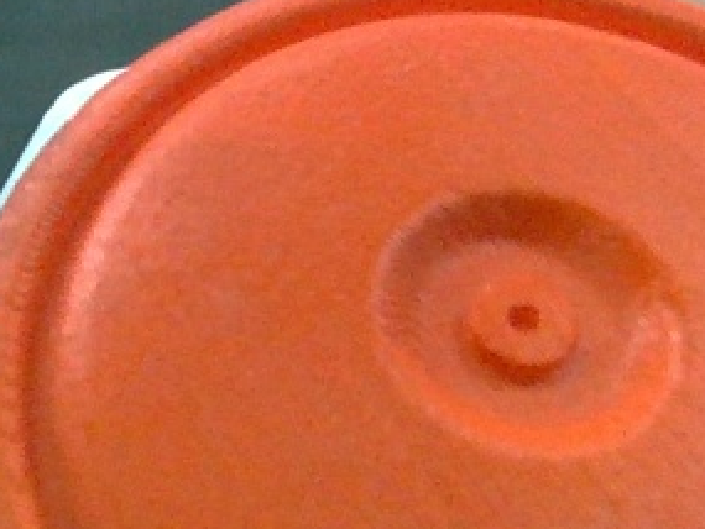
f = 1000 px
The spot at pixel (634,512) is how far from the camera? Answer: 7 centimeters
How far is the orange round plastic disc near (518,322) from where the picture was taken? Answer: 7 centimeters
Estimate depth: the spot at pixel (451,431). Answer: 7 centimeters
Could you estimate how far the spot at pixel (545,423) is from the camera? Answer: 7 centimeters
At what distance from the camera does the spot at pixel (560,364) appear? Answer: 7 centimeters
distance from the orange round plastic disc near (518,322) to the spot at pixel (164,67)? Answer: 3 centimeters
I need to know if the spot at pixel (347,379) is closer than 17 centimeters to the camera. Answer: yes
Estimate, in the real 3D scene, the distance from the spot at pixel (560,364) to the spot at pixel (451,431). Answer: 1 centimeter
